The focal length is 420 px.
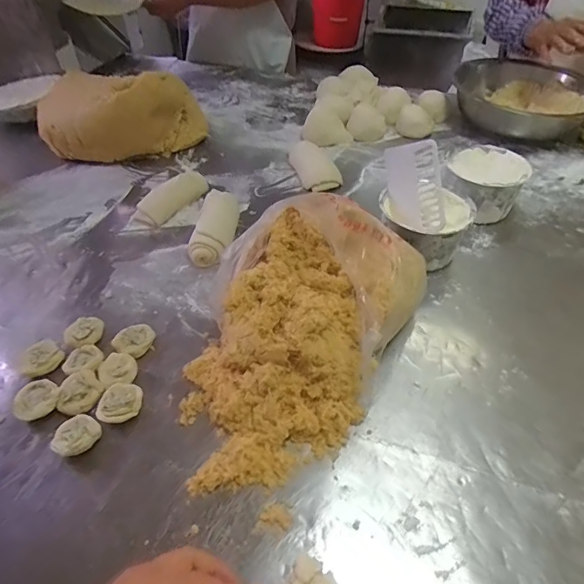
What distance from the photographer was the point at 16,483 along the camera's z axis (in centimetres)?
46.9

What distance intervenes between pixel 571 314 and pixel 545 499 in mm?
304

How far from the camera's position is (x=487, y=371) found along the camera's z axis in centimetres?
57.1

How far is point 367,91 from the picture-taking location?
1.09 meters

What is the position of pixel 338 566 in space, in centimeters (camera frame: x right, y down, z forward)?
(4.6, 27.0, 41.3)

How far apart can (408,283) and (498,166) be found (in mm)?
385

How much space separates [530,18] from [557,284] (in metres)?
0.81

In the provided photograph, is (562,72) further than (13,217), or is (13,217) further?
(562,72)

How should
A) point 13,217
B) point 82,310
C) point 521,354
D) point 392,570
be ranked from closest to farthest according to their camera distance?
point 392,570 < point 521,354 < point 82,310 < point 13,217

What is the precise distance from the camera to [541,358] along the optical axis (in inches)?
22.76

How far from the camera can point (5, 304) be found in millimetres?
652

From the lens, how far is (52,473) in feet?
1.57

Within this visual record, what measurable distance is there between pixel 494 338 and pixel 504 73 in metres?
0.94

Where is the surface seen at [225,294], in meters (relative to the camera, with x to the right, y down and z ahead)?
(-0.088, 0.004, 0.553)

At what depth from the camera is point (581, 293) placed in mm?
669

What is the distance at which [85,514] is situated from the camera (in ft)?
1.46

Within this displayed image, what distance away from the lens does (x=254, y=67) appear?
134.5 cm

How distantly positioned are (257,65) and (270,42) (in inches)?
3.06

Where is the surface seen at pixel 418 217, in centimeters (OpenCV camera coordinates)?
(20.2, -12.0, 66.7)

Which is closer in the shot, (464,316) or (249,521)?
(249,521)

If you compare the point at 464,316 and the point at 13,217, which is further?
the point at 13,217

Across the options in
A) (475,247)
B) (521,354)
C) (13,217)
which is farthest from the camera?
(13,217)

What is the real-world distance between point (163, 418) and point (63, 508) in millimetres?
135
